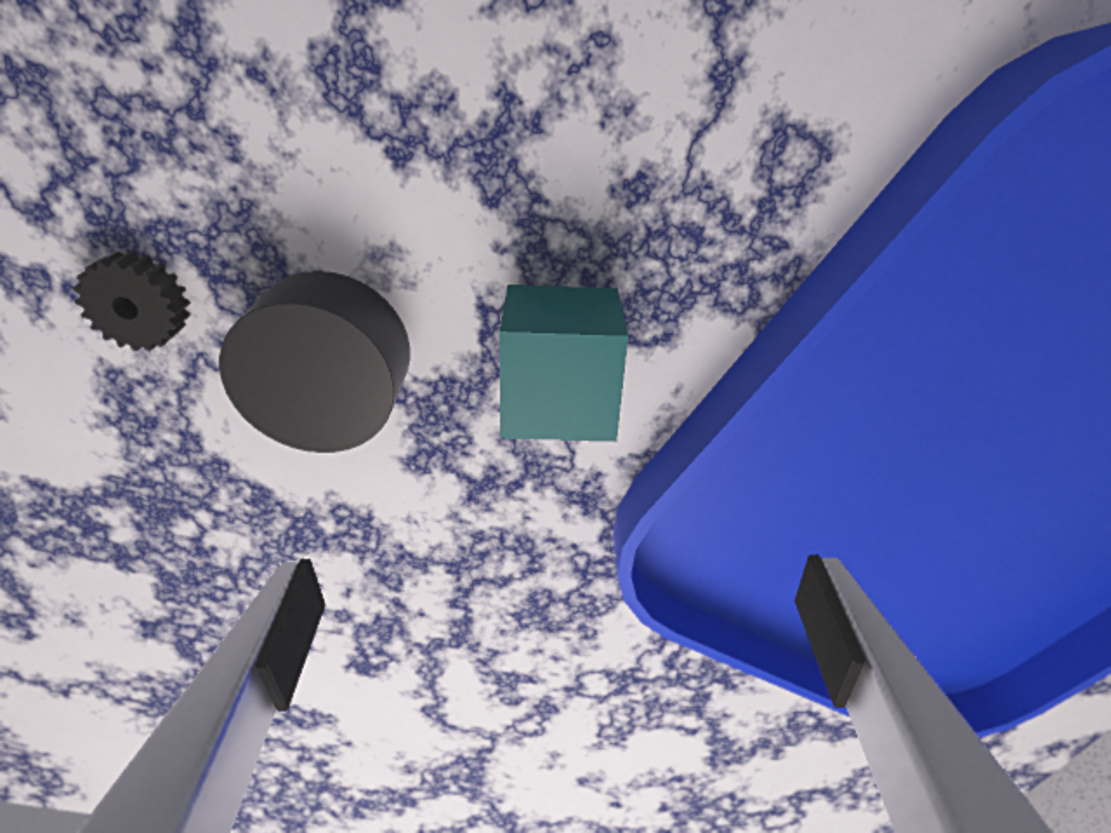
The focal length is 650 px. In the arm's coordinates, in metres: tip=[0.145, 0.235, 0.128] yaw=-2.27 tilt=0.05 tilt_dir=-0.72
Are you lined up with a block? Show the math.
Block: pixel (561, 363)
Going straight down, the gripper lands at: (557, 374)
Error right in the picture: about 0.001 m
Error up in the picture: about 0.003 m
Picture right, in the arm's axes = (cos(yaw), sin(yaw)) = (cos(-2.27), sin(-2.27)) = (-0.644, -0.765)
Picture up, in the arm's axes = (-sin(yaw), cos(yaw)) = (0.765, -0.644)
Move = error right * picture right + error up * picture up = 0.001 * (-0.644, -0.765) + 0.003 * (0.765, -0.644) = (0.002, -0.003) m
New position = tip + move = (0.145, 0.235) + (0.002, -0.003) = (0.147, 0.232) m
Length of the move = sqrt(0.002^2 + (-0.003)^2) = 0.004 m
Lined up (within 0.02 m)? 0.004 < 0.02, so yes
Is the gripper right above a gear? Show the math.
Gear: pixel (122, 313)
Going straight down, the gripper lands at: (557, 374)
Error right in the picture: about -0.149 m
Error up in the picture: about 0.009 m
Picture right, in the arm's axes = (cos(yaw), sin(yaw)) = (cos(-2.27), sin(-2.27)) = (-0.644, -0.765)
Picture up, in the arm's axes = (-sin(yaw), cos(yaw)) = (0.765, -0.644)
Move = error right * picture right + error up * picture up = -0.149 * (-0.644, -0.765) + 0.009 * (0.765, -0.644) = (0.103, 0.108) m
New position = tip + move = (0.145, 0.235) + (0.103, 0.108) = (0.248, 0.343) m
Length of the move = sqrt(0.103^2 + 0.108^2) = 0.149 m
Lined up (within 0.02 m)? 0.149 >= 0.02, so no
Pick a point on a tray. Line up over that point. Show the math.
Tray: pixel (920, 420)
Going straight down, the gripper lands at: (557, 374)
Error right in the picture: about 0.141 m
Error up in the picture: about -0.042 m
Picture right, in the arm's axes = (cos(yaw), sin(yaw)) = (cos(-2.27), sin(-2.27)) = (-0.644, -0.765)
Picture up, in the arm's axes = (-sin(yaw), cos(yaw)) = (0.765, -0.644)
Move = error right * picture right + error up * picture up = 0.141 * (-0.644, -0.765) + (-0.042) * (0.765, -0.644) = (-0.123, -0.081) m
New position = tip + move = (0.145, 0.235) + (-0.123, -0.081) = (0.022, 0.154) m
Length of the move = sqrt((-0.123)^2 + (-0.081)^2) = 0.147 m
Lined up before moving (within 0.02 m)? 0.147 >= 0.02, so no
